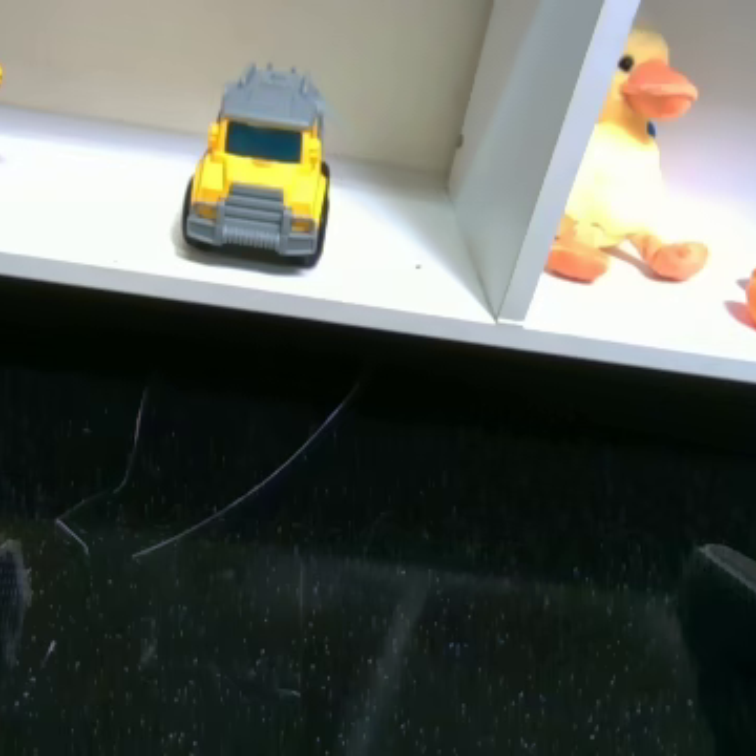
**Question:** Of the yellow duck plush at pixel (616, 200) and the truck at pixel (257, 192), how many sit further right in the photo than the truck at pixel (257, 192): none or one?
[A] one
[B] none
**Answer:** A

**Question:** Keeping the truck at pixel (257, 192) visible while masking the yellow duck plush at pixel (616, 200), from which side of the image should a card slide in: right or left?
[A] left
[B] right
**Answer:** B

